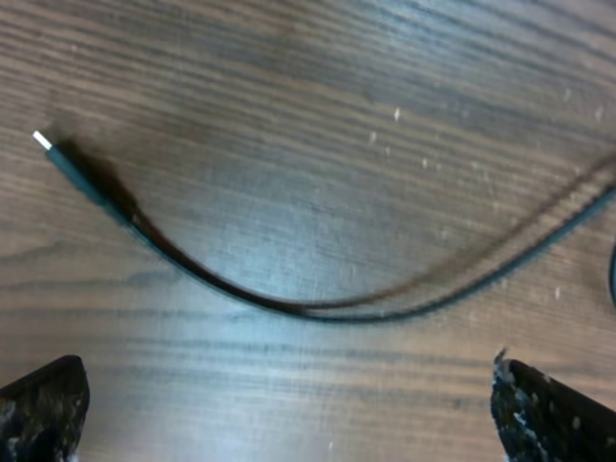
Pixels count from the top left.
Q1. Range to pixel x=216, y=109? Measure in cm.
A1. 13.7 centimeters

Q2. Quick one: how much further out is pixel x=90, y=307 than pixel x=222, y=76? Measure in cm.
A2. 4.0 centimeters

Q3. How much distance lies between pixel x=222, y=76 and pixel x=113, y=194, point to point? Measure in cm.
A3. 6.0 centimeters

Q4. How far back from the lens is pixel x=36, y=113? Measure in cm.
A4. 13.8 centimeters

